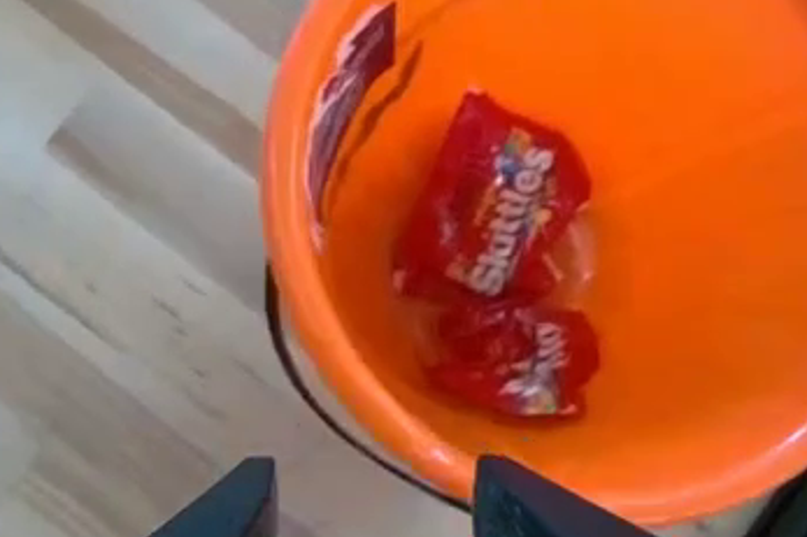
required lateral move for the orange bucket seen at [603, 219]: right
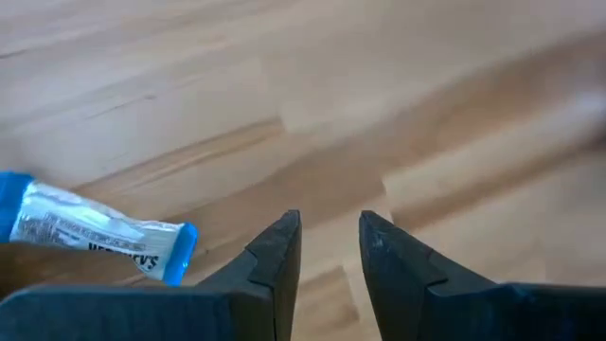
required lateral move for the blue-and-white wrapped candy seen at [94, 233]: left
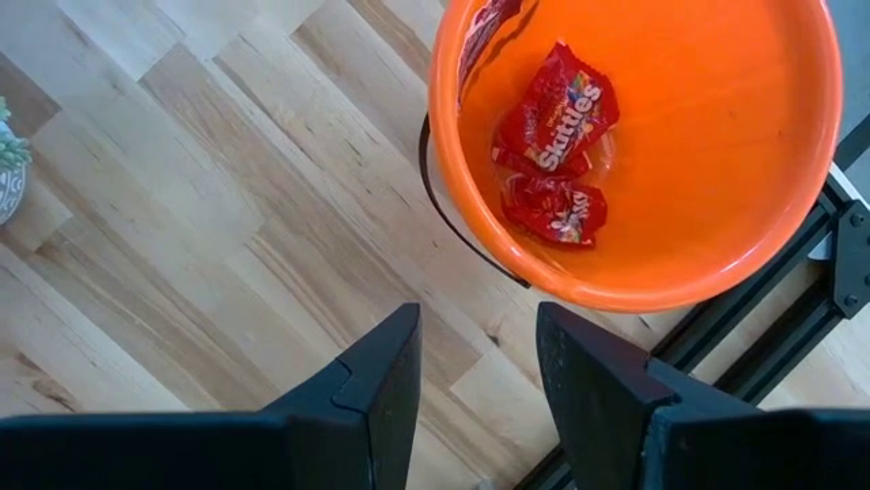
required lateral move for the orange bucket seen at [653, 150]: right
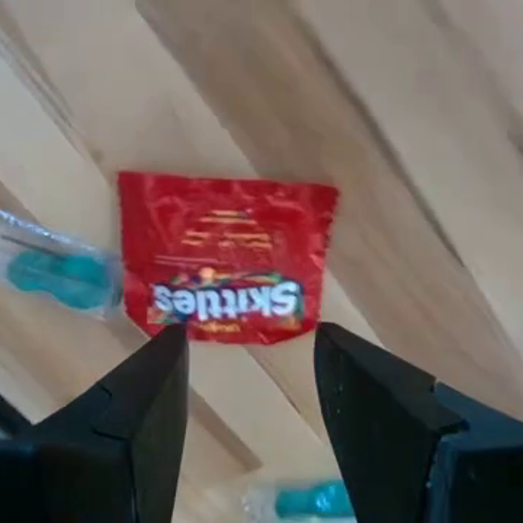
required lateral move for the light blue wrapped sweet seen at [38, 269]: left
